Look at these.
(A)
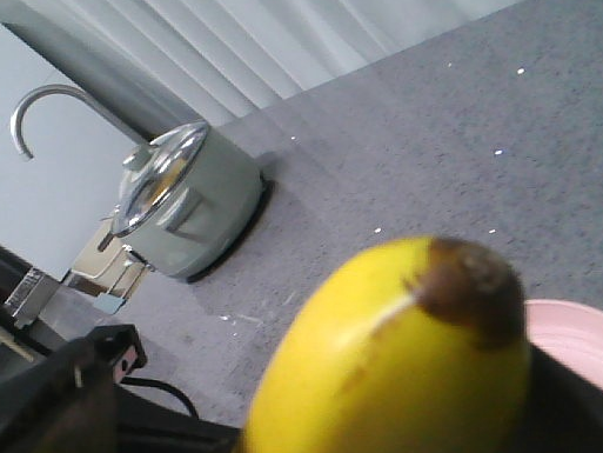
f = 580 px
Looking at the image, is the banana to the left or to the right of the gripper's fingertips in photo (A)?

Right.

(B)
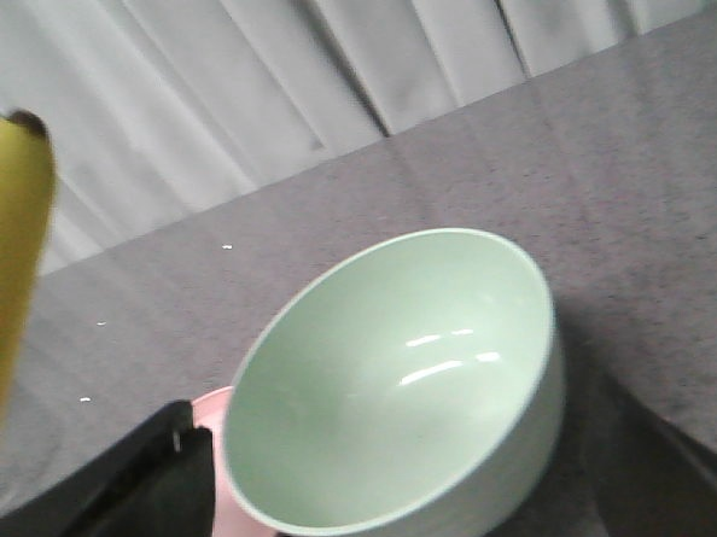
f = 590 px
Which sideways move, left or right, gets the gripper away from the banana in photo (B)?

Right.

